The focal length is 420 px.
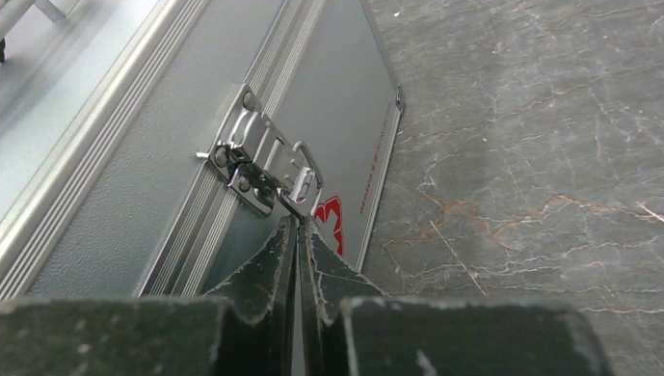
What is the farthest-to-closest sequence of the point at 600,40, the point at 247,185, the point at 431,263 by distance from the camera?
1. the point at 600,40
2. the point at 431,263
3. the point at 247,185

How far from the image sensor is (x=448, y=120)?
25.5 centimetres

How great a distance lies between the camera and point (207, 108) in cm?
11.2

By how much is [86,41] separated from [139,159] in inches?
1.82

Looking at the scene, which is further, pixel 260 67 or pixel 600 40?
pixel 600 40

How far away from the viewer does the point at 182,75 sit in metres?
0.106

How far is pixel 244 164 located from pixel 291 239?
27 mm

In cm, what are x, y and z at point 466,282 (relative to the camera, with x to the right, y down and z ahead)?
(6.2, 4.4, 20.0)

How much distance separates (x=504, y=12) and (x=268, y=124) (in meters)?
0.231

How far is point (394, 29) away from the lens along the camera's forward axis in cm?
32.2

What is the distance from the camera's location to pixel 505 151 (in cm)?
22.9

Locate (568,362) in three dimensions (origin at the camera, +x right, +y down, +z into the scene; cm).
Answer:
(1.8, 1.3, 3.3)

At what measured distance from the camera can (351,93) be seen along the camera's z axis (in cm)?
20.0

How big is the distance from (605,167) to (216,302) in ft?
0.723

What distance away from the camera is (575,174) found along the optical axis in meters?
0.208

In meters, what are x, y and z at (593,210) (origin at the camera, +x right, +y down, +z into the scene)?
(0.117, 0.010, 0.196)

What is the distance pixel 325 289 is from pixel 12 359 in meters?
0.057

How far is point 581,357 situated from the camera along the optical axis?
0.109ft

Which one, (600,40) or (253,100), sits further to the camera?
(600,40)

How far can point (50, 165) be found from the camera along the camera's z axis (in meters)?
0.082

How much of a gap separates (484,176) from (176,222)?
171 millimetres

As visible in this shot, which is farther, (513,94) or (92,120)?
(513,94)

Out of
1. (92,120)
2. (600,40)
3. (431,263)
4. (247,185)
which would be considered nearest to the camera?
(92,120)
